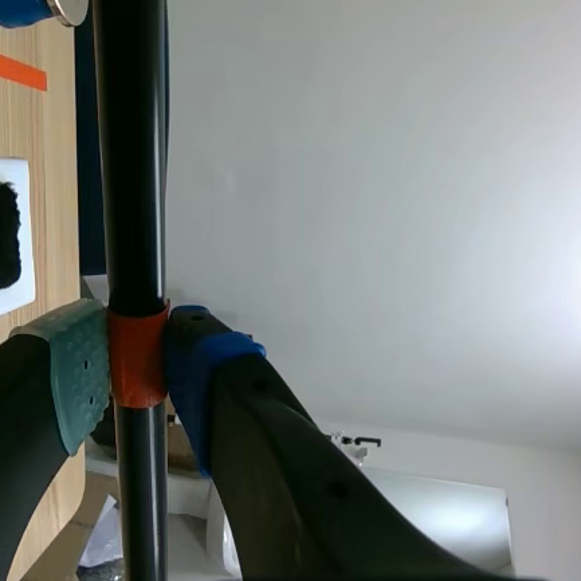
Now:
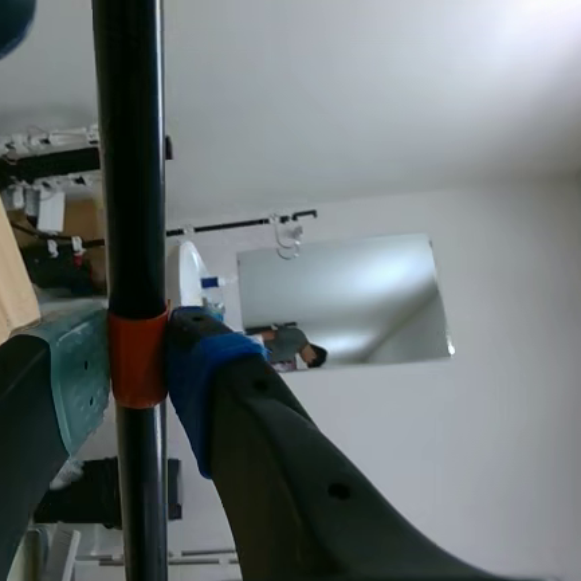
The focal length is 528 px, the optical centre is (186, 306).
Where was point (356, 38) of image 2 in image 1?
[442, 289]
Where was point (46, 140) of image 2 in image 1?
hidden
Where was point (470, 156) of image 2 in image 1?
[556, 420]
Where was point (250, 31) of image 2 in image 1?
[343, 265]
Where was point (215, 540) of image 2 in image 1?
out of view
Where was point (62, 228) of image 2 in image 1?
hidden
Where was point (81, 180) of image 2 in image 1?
hidden
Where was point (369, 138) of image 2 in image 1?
[448, 380]
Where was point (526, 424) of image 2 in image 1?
out of view
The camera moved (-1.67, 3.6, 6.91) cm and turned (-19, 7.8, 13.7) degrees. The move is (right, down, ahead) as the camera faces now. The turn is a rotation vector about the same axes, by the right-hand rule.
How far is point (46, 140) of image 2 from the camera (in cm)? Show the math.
Same point in image 1: hidden, so can't triangulate
Depth ≈ 182.6 cm
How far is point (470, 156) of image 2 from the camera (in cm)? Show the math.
Same point in image 1: (556, 420)
Lens distortion: too large to triangulate
Depth ≈ 223.7 cm
